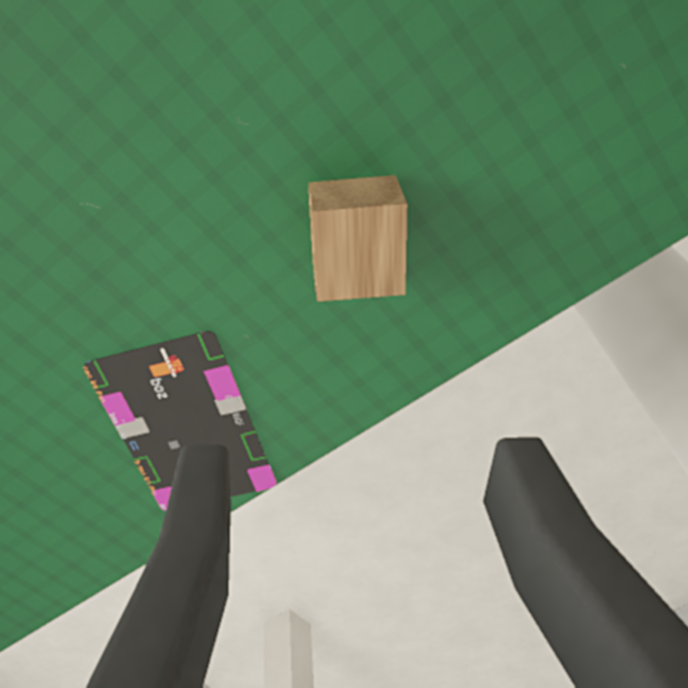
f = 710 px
Q1. Forward gap along the gripper's pointing direction between gripper tips and the card?
A1. 0.126 m

Q2. Is the card located on the left relative to the gripper in this image?
A2. yes

Q3. Is the point at (x=267, y=343) located at the right of the gripper, in this picture?
A3. no

Q4. please estimate depth for the block
A4. 0.221 m

Q5. Compute the distance along the gripper's forward axis from the finger tips to the point at (x=370, y=324).
A5. 0.125 m

Q6. How big is the sideways gap from the hand to the point at (x=638, y=179), and which way?
A6. right 0.108 m

Q7. My fingers vs the point at (x=370, y=324): how far apart, left to right?
A7. right 0.024 m

Q8. Quick check: fingertips to the point at (x=638, y=179), along the approach axis, how far?
A8. 0.124 m

